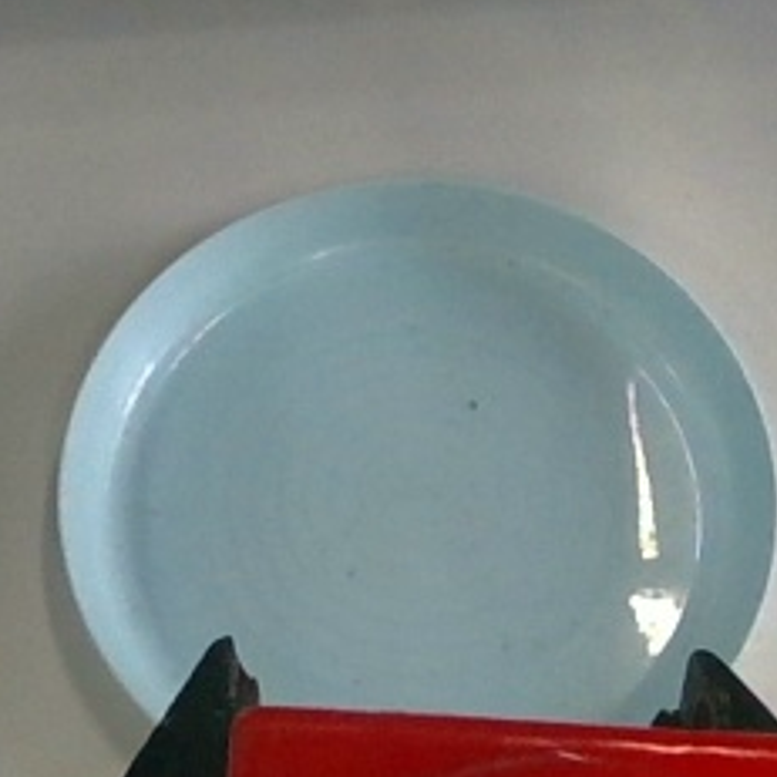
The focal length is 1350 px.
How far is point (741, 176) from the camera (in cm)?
41.9
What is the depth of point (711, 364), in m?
0.37
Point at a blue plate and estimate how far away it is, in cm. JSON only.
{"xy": [415, 438], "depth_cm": 36.8}
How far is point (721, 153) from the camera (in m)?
0.42
